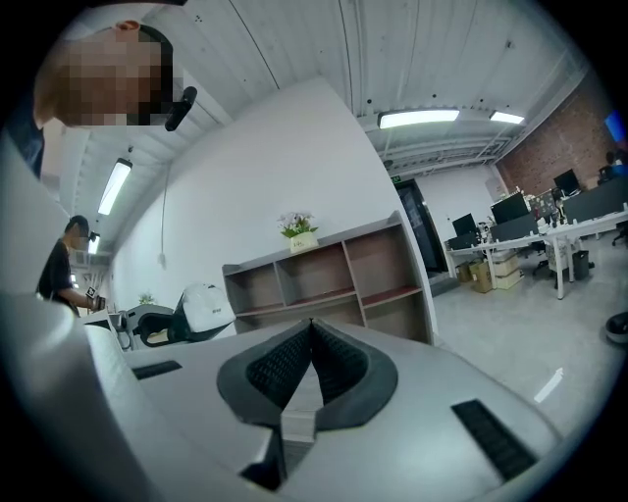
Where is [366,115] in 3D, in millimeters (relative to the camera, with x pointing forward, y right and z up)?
(1547, 683, 1756)

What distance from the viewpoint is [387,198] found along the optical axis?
698 mm

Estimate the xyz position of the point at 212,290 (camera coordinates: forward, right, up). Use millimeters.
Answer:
(227, -183, -79)

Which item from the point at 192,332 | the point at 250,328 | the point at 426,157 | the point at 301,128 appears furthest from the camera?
the point at 426,157

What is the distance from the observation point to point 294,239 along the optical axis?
652 mm

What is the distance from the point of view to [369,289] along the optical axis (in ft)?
2.167

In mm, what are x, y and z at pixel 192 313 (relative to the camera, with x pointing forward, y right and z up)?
(176, -185, -101)

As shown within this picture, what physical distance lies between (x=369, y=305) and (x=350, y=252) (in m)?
0.263

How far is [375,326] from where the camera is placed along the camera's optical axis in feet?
2.076

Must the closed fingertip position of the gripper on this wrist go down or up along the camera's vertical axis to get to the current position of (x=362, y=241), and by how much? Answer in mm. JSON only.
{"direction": "up", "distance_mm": 75}

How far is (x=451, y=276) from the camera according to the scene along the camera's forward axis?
2.713m

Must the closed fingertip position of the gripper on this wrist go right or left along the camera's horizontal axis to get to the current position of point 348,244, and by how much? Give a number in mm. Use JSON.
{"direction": "right", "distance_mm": 168}

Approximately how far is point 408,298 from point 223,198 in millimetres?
1284

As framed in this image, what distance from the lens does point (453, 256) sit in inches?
106.41

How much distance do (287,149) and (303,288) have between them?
0.873 metres

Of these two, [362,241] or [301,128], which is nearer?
[362,241]

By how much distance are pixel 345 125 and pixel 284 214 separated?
2.344 feet

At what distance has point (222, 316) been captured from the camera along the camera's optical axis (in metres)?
0.215

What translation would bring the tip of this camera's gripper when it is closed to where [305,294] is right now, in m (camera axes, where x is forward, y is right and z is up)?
(0.615, -0.042, -0.189)

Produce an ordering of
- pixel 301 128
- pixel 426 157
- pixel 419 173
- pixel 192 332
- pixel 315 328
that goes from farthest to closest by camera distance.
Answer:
pixel 419 173 → pixel 426 157 → pixel 301 128 → pixel 192 332 → pixel 315 328

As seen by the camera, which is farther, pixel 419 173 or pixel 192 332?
pixel 419 173

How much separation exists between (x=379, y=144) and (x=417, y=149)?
1.009 meters

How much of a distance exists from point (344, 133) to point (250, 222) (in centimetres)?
80.9

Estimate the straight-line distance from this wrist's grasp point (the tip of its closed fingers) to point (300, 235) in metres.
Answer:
0.549

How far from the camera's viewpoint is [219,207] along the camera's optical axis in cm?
93.0

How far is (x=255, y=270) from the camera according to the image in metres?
0.740
